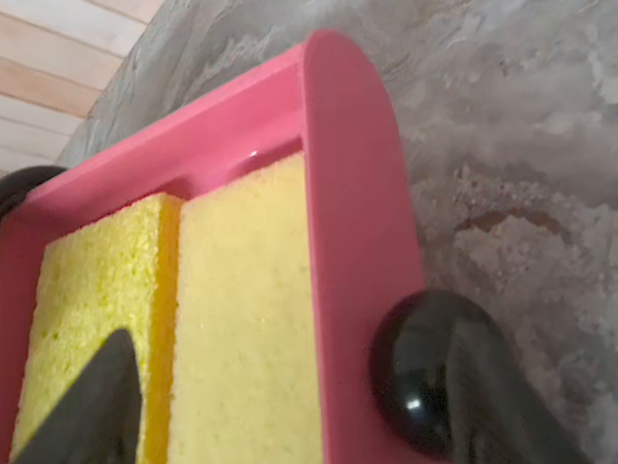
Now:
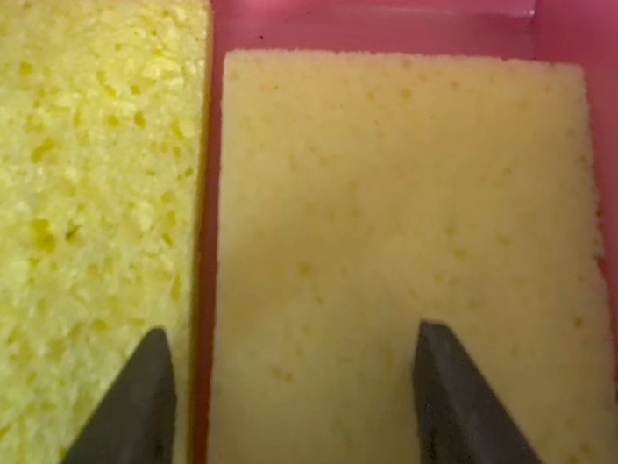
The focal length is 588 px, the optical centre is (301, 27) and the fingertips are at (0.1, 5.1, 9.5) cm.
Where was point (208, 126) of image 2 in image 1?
[162, 264]
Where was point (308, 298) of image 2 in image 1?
[211, 335]
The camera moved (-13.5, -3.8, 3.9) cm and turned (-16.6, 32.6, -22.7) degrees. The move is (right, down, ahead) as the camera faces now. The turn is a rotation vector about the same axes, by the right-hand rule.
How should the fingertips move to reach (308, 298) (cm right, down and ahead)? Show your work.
Same point in image 1: (211, 335)
Lens distortion: small
With the camera's turn undone = (211, 335) rotated by (16.6, -32.6, 22.7) degrees = (-295, 64)
Parallax in x = -295 - 308 = -603 px
Pixels from centre = -295 - 301 = -596 px
Depth = (focal length * move right - pixels from centre * move ahead) / parallax = (588 * (-13.5) - (-596) * 3.9) / (-603) = (-7938 - (-2324.4)) / (-603) = -5613.6 / (-603) = 9.3 cm
Right of the camera ≈ 0.1 cm
Down from the camera ≈ 4.0 cm
From the fingertips = (right, down, depth) - fingertips = (0.1, 4.0, 9.3) - (0.1, 5.1, 9.5) = (0.0, -1.1, -0.2) cm
Between the fingers? maybe
